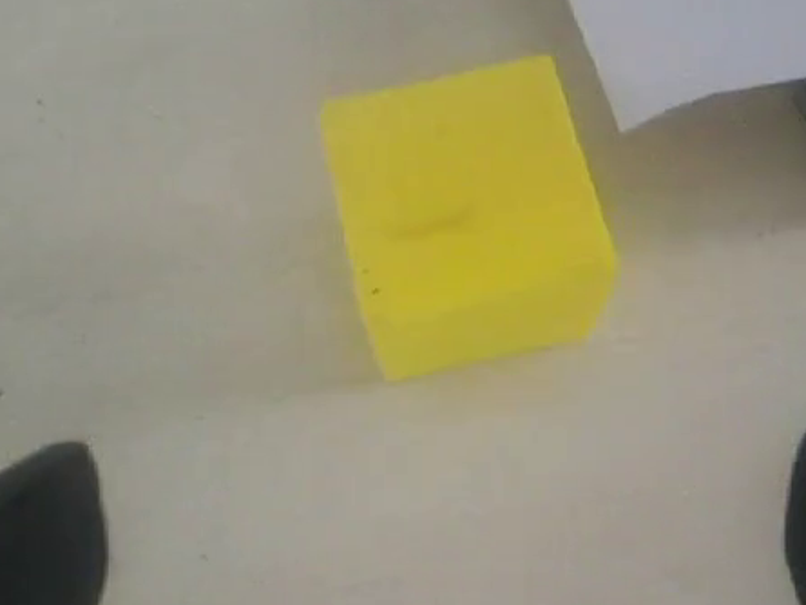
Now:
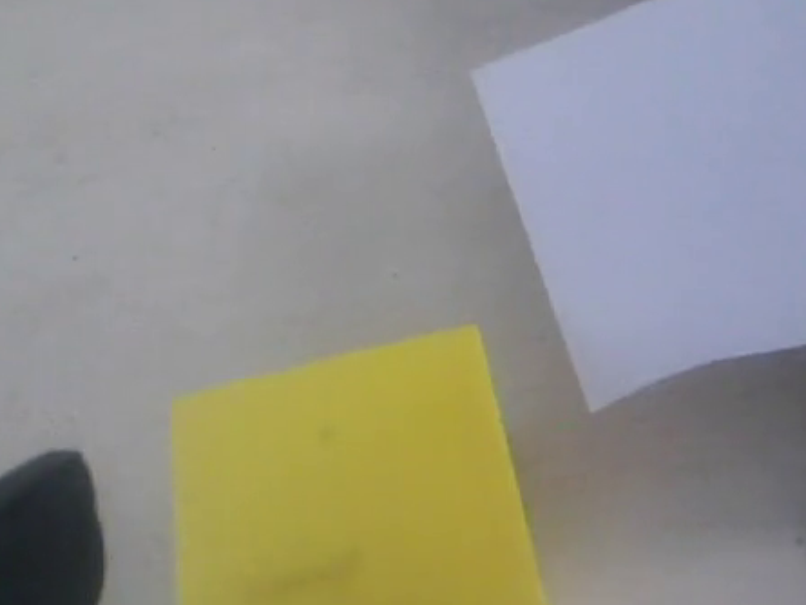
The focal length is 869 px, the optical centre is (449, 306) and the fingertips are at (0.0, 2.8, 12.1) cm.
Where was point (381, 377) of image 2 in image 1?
[480, 91]
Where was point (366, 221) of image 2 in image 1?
out of view
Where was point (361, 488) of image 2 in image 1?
[471, 166]
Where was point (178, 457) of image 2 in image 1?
[332, 146]
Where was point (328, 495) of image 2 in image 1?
[447, 171]
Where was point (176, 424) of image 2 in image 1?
[328, 124]
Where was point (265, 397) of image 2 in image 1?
[393, 105]
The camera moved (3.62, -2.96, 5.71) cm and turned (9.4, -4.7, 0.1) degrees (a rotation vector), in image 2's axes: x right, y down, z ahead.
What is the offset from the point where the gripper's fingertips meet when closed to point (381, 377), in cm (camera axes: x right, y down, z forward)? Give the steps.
In image 1: (480, 91)
Lens distortion: small
With the camera's turn undone = (480, 91) rotated by (-9.4, 4.7, -0.1) degrees = (550, 237)
Shift in x = 550 - 381 = 169 px
Pixels from centre = 550 - 449 = 101 px
Depth = (focal length * move right - pixels from centre * move ahead) / shift = (869 * 3.62 - 101 * 5.71) / 169 = (3145.78 - 576.71) / 169 = 2569.07 / 169 = 15.2 cm
Right of the camera = (x - centre x) * depth / focal length = (381 - 449) * 15.2 / 869 = -1.2 cm
Down from the camera = (y - centre y) * depth / focal length = (377 - 306) * 15.2 / 869 = 1.2 cm
From the fingertips = (right, down, depth) - fingertips = (-1.2, 1.2, 15.2) - (0.0, 2.8, 12.1) = (-1.2, -1.6, 3.1) cm
Between the fingers? no
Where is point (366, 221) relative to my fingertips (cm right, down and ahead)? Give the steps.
In image 1: out of view, so can't triangulate
Estimated depth ≈ 24.7 cm
Right of the camera = (x - centre x) * depth / focal length = (366 - 449) * 24.7 / 869 = -2.4 cm
Down from the camera = (y - centre y) * depth / focal length = (221 - 306) * 24.7 / 869 = -2.4 cm
From the fingertips = (right, down, depth) - fingertips = (-2.4, -2.4, 24.7) - (0.0, 2.8, 12.1) = (-2.4, -5.2, 12.6) cm
Between the fingers? no
